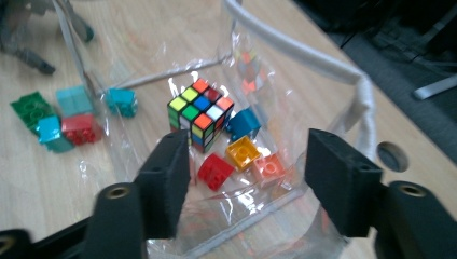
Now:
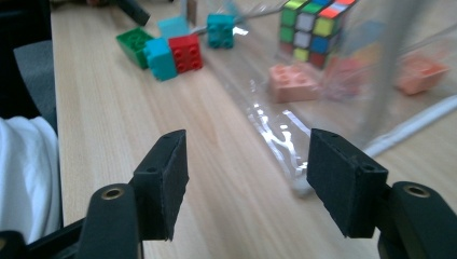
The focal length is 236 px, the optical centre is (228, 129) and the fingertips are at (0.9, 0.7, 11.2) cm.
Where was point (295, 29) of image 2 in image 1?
[180, 123]
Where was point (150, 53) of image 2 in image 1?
[41, 136]
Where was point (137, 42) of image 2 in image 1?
[32, 113]
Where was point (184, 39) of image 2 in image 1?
[79, 120]
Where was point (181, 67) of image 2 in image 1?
[77, 142]
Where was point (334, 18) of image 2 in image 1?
[204, 130]
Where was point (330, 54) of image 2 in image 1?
[209, 145]
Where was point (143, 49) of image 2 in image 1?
[37, 126]
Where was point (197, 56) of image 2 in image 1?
[92, 135]
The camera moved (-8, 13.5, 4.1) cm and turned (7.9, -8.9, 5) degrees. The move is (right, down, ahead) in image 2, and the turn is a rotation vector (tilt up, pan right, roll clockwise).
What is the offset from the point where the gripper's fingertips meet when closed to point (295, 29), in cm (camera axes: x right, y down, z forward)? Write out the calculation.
In image 1: (180, 123)
Lens distortion: small
Corrected for the turn = (180, 123) rotated by (-7.9, 8.9, -5) degrees = (218, 158)
Parallax in y = 158 - 29 = 129 px
Pixels from centre = 158 - 129 = 29 px
Depth = (focal length * move down - pixels from centre * move ahead) / parallax = (236 * 13.5 - 29 * 4.1) / 129 = (3186 - 118.9) / 129 = 3067.1 / 129 = 23.8 cm
Right of the camera ~ 6.9 cm
Down from the camera ~ -10.2 cm
From the fingertips = (right, down, depth) - fingertips = (6.9, -10.2, 23.8) - (0.9, 0.7, 11.2) = (6.0, -10.9, 12.6) cm
Would the fingertips close on that exact spot? no
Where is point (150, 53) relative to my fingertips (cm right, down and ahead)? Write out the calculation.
In image 1: (41, 136)
Lens distortion: small
Corrected for the turn = (41, 136) rotated by (-7.9, 8.9, -5) degrees = (94, 180)
Parallax in y = 180 - 53 = 127 px
Pixels from centre = 180 - 129 = 51 px
Depth = (focal length * move down - pixels from centre * move ahead) / parallax = (236 * 13.5 - 51 * 4.1) / 127 = (3186 - 209.1) / 127 = 2976.9 / 127 = 23.4 cm
Right of the camera = (x - centre x) * depth / focal length = (150 - 228) * 23.4 / 236 = -7.7 cm
Down from the camera = (y - centre y) * depth / focal length = (53 - 129) * 23.4 / 236 = -7.5 cm
From the fingertips = (right, down, depth) - fingertips = (-7.7, -7.5, 23.4) - (0.9, 0.7, 11.2) = (-8.6, -8.2, 12.2) cm
Would the fingertips close on that exact spot? no
